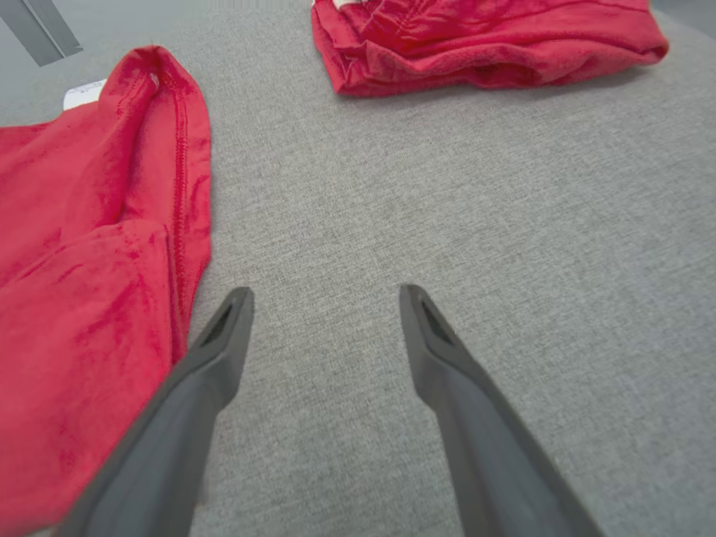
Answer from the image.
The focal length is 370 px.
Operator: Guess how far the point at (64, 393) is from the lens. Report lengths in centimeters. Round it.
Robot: Estimated at 11 cm.
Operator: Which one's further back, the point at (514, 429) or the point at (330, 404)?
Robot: It's the point at (330, 404).
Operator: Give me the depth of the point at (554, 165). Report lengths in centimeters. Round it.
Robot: Somewhere near 17 cm.
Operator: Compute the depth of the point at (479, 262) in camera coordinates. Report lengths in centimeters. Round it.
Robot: Approximately 15 cm.
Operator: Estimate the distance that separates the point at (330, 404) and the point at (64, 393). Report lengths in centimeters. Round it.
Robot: My estimate is 9 cm.
